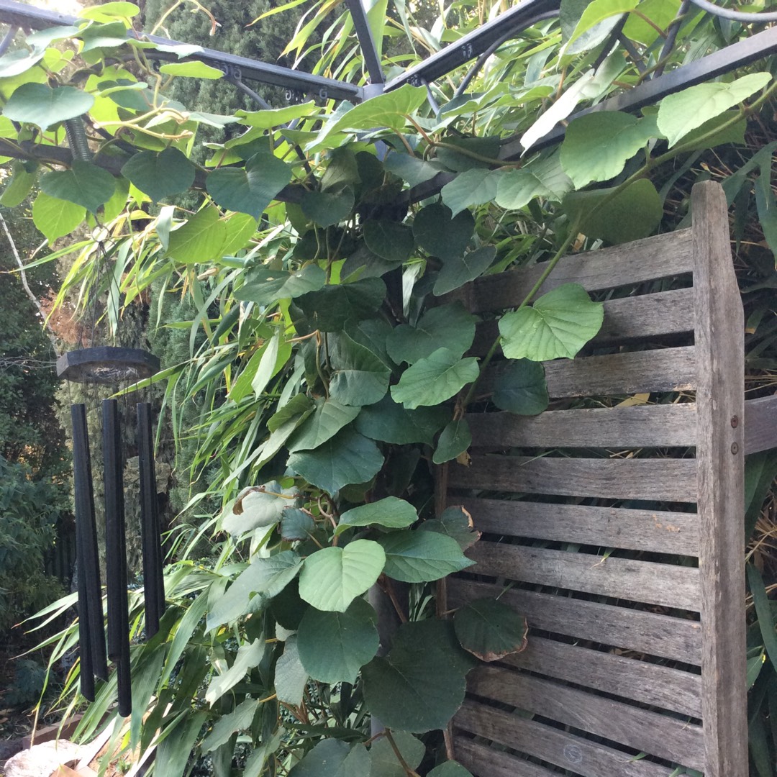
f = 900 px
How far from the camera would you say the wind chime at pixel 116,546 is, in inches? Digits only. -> 56.1
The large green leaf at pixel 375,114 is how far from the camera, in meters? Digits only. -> 1.283
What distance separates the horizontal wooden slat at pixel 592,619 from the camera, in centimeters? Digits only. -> 133.2
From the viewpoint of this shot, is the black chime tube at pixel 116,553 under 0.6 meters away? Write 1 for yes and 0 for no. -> 0
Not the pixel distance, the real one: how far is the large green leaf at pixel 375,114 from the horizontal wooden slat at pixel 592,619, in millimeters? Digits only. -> 798
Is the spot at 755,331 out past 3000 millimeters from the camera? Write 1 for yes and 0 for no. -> 0
